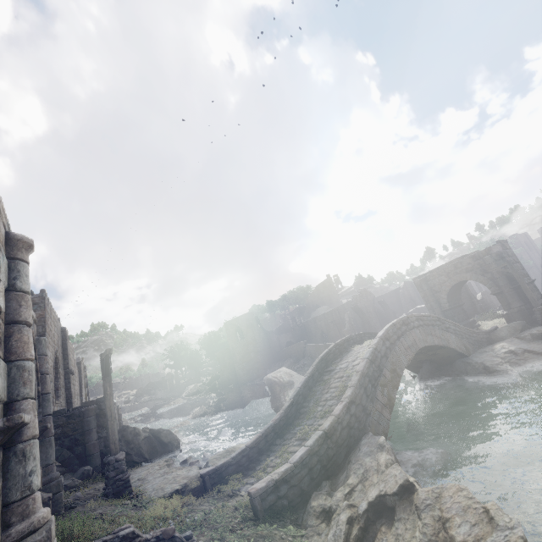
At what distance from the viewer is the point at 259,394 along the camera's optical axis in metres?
38.7

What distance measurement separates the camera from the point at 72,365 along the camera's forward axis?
25.1m

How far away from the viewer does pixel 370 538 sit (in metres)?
5.34

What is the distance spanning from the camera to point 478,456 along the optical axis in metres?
9.00

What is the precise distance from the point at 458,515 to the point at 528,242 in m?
84.0

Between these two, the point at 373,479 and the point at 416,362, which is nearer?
the point at 373,479

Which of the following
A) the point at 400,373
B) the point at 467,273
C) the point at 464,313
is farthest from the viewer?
the point at 464,313

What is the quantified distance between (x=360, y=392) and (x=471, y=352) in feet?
31.7

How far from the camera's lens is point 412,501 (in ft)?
17.7

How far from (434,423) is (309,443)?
8616mm

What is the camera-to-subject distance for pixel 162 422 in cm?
3988

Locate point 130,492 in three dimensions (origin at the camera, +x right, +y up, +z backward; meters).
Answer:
(-4.70, -7.43, -9.09)

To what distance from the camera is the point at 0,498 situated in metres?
3.67

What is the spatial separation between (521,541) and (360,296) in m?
35.6

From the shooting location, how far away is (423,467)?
8188 millimetres

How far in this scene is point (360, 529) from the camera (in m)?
5.45

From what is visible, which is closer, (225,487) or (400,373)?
(225,487)

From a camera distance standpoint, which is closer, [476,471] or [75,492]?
[476,471]

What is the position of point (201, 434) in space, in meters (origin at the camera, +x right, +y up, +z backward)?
(-5.88, -13.96, -23.08)

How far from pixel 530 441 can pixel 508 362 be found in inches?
241

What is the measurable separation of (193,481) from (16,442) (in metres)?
6.49

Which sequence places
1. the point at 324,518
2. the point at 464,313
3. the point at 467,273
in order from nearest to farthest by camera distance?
the point at 324,518, the point at 467,273, the point at 464,313

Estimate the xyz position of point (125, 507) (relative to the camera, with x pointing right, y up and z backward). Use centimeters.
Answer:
(-419, -683, -782)
